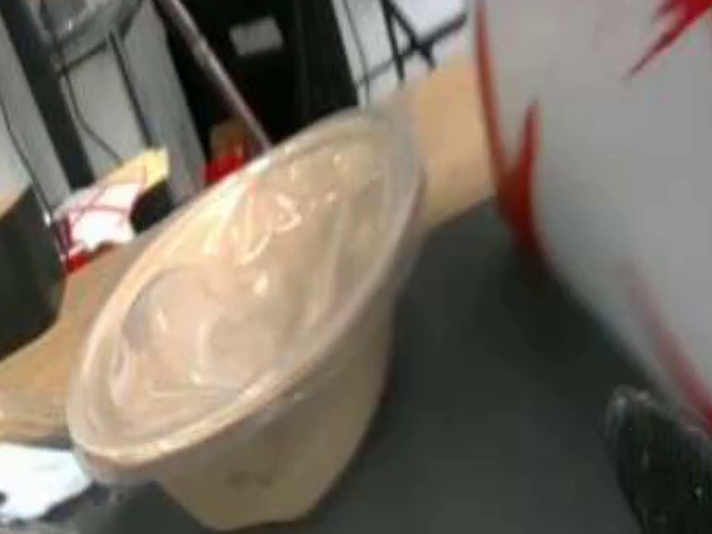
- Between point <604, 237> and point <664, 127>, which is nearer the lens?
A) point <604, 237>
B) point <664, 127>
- B
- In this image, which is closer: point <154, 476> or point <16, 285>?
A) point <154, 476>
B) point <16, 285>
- A
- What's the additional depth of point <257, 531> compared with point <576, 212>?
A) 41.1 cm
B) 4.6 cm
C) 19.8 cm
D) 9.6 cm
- B
